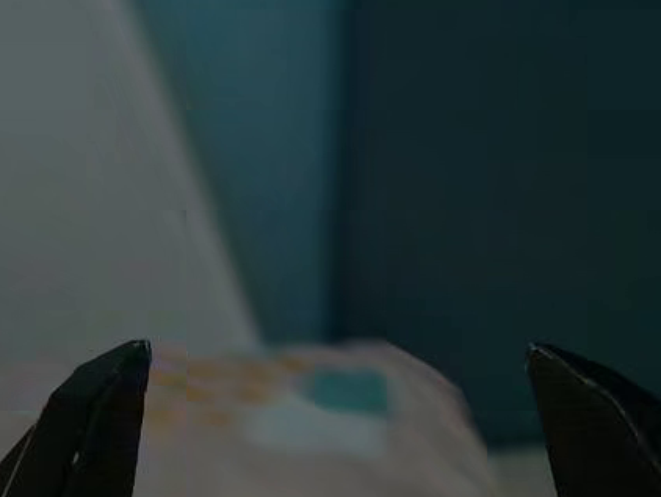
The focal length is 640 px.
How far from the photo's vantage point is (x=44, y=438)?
78 millimetres

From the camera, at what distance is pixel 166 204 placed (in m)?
0.418

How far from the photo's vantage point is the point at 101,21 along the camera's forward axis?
0.392 m

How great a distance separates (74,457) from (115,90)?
0.356 m

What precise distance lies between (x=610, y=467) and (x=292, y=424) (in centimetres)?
23.8

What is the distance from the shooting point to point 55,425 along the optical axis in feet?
0.260

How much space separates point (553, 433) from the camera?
4.10 inches

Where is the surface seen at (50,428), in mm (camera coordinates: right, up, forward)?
(-36, -23, 79)

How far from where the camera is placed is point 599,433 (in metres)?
0.089

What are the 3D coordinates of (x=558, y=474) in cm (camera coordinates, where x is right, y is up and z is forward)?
(3.6, -3.6, 10.3)

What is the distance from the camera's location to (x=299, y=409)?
323 millimetres

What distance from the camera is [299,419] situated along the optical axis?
12.43 inches

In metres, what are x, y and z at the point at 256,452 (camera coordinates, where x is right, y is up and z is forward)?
(-0.034, -0.094, 0.288)

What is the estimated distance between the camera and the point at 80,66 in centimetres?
38.4
